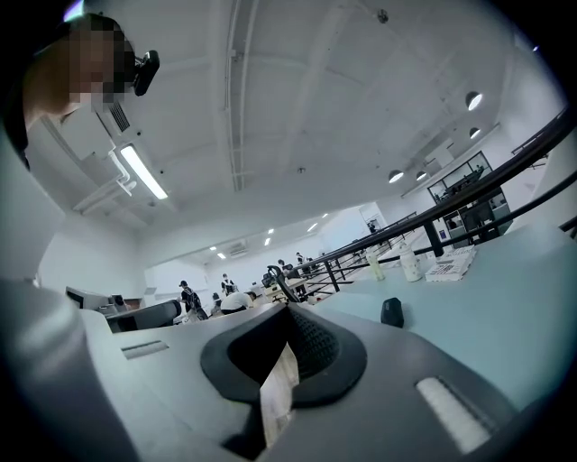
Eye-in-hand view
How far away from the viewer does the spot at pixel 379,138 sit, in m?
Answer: Roughly 3.333 m.
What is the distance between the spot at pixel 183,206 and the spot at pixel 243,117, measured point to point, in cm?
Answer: Roughly 265.6 cm.
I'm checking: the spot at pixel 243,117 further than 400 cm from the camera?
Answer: Nope.
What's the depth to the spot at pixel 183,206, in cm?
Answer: Roughly 304.3 cm.
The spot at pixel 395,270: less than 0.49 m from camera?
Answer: Nope.
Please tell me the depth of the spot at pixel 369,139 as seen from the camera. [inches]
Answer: Roughly 130.9 in.
